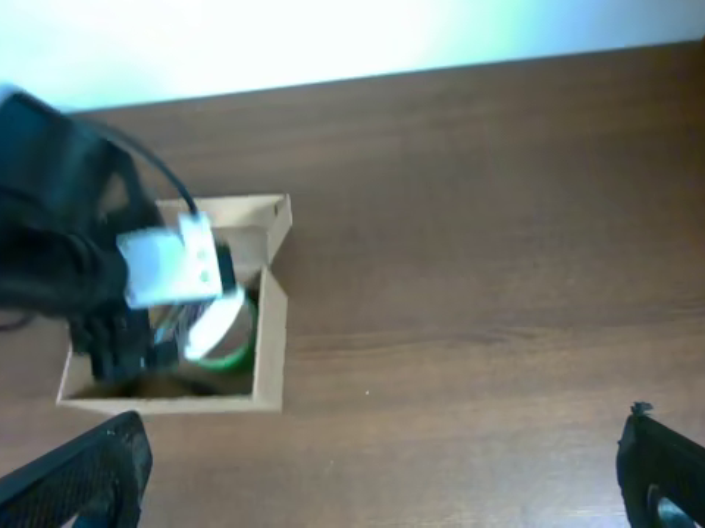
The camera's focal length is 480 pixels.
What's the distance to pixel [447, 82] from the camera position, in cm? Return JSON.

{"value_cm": 69.9}

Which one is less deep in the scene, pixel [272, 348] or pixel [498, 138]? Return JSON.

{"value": "pixel [272, 348]"}

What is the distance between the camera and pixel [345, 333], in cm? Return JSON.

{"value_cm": 56.6}

